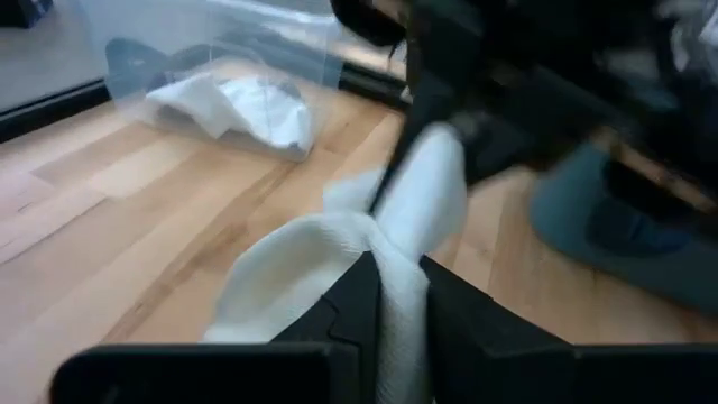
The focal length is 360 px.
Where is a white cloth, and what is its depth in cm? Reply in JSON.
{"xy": [245, 106], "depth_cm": 35.0}
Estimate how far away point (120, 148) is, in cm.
35.2
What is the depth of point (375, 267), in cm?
9.5
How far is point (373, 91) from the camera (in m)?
0.518
